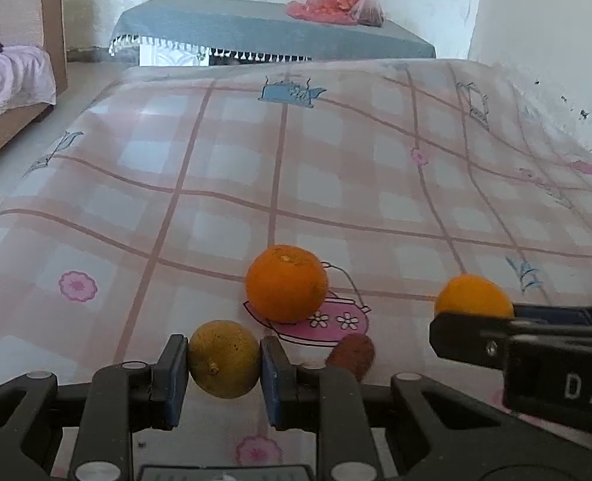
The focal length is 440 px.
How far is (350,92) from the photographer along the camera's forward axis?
0.39 meters

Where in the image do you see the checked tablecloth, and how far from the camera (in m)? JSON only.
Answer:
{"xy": [311, 174], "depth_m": 0.319}

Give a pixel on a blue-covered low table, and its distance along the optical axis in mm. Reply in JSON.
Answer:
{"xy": [270, 27], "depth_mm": 1513}

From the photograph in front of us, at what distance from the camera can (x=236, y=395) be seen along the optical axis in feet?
0.43

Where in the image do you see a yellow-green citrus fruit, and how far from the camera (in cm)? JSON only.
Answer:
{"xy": [224, 360], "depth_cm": 13.2}

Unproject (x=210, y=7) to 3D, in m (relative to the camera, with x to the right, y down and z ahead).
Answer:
(-0.336, -1.007, 1.667)

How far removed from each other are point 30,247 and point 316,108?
255 mm

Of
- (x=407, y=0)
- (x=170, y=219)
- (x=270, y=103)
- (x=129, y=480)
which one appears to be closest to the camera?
(x=129, y=480)

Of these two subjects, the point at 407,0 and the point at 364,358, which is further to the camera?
the point at 407,0

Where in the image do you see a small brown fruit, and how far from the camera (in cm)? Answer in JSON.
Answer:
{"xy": [354, 355], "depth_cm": 19.2}

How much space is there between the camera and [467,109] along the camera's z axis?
1.469 ft

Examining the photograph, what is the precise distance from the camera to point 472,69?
1.624 ft

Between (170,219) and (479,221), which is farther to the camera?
(479,221)

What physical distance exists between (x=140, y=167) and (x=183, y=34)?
145.9 centimetres

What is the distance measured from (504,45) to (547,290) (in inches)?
83.21

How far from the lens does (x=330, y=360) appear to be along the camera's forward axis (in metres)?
0.20

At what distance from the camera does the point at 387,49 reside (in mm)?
1581

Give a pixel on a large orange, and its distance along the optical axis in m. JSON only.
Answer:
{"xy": [286, 283], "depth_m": 0.208}

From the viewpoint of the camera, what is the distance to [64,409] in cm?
8.3

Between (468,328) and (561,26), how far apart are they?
1926 mm

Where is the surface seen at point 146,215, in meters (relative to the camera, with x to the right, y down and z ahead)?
(-0.089, -0.015, 0.249)

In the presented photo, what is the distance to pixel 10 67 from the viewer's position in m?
1.12
